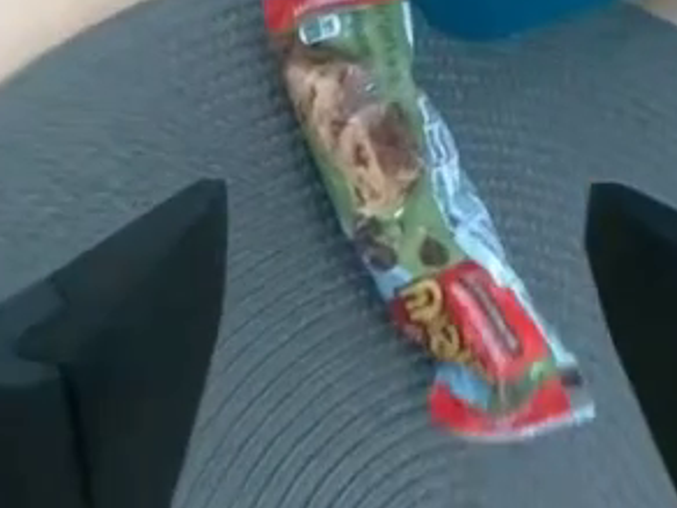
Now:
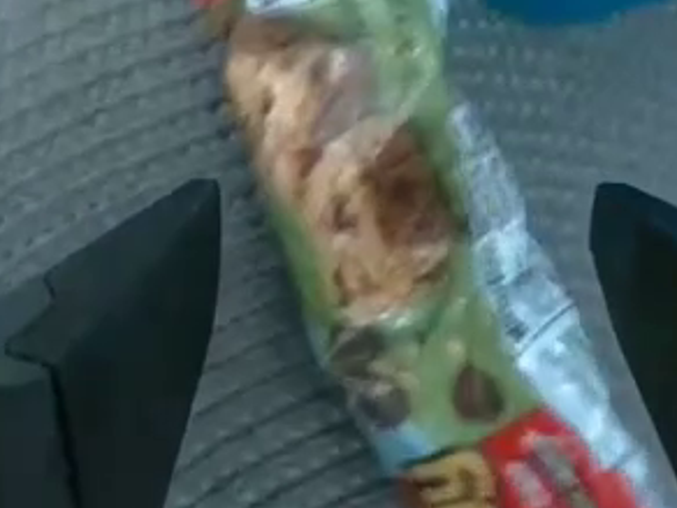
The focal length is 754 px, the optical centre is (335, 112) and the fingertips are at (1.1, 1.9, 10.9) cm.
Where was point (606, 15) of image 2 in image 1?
[509, 34]
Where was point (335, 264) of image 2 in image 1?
[355, 184]
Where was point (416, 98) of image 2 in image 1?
[398, 92]
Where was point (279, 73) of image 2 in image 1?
[319, 77]
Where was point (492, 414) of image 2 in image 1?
[442, 262]
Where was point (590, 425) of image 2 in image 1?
[493, 266]
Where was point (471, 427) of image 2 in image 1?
[430, 269]
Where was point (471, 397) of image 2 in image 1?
[430, 254]
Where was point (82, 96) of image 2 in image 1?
[192, 90]
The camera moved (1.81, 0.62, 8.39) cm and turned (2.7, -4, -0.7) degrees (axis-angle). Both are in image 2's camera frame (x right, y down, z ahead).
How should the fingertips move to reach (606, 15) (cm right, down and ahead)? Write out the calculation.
Match in image 1: (509, 34)
Lens distortion: small
Corrected for the turn = (509, 34) rotated by (-2.7, 4, 0.7) degrees = (565, 71)
Shift in y = 71 − 15 = 56 px
Pixels from centre = 71 − 112 = -41 px
Depth = (focal length × move down − pixels from centre × move ahead) ÷ shift = (754 × 0.62 − (-41) × 8.39) ÷ 56 = (467.48 − (-343.99)) ÷ 56 = 811.47 ÷ 56 = 14.5 cm
Right of the camera = (x − centre x) × depth ÷ focal length = (606 − 335) × 14.5 ÷ 754 = 5.2 cm
Down from the camera = (y − centre y) × depth ÷ focal length = (15 − 112) × 14.5 ÷ 754 = -1.9 cm
Offset = (right, down, depth) − fingertips = (5.2, -1.9, 14.5) − (1.1, 1.9, 10.9) = (4.1, -3.8, 3.6) cm
Between the fingers? no
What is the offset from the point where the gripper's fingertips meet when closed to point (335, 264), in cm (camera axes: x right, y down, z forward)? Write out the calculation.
Match in image 1: (355, 184)
Lens distortion: small
Corrected for the turn = (355, 184) rotated by (-2.7, 4, 0.7) degrees = (407, 221)
Shift in x = 407 − 335 = 72 px
Pixels from centre = 407 − 335 = 72 px
Depth = (focal length × move right − pixels from centre × move ahead) ÷ shift = (754 × 1.81 − 72 × 8.39) ÷ 72 = (1364.74 − 604.08) ÷ 72 = 760.66 ÷ 72 = 10.6 cm
Right of the camera = (x − centre x) × depth ÷ focal length = (335 − 335) × 10.6 ÷ 754 = 0.0 cm
Down from the camera = (y − centre y) × depth ÷ focal length = (264 − 112) × 10.6 ÷ 754 = 2.1 cm
Offset = (right, down, depth) − fingertips = (0.0, 2.1, 10.6) − (1.1, 1.9, 10.9) = (-1.1, 0.2, -0.3) cm
Between the fingers? yes
